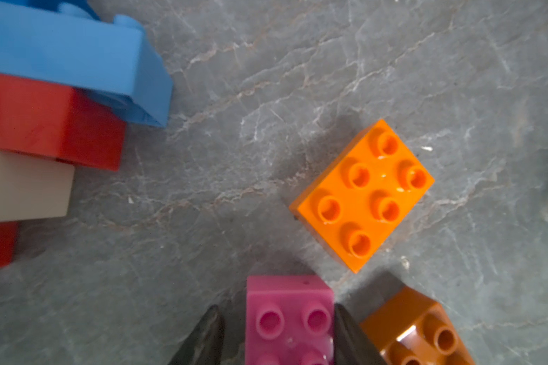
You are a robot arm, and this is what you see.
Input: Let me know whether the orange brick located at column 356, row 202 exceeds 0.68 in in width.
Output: yes
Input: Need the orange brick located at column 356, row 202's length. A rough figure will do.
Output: about 2 in
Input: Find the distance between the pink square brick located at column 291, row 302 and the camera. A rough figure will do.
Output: about 3 in
